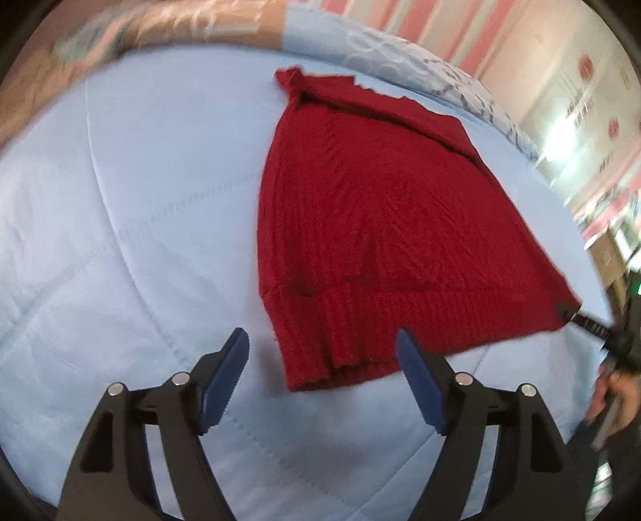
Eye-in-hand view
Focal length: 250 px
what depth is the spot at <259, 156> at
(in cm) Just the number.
24.0
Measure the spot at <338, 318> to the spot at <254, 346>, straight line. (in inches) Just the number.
2.2
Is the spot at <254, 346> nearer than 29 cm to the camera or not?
Yes.
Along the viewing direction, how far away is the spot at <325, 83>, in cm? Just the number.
38.4
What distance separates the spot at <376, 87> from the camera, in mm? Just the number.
524
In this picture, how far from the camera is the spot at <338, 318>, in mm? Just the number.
153
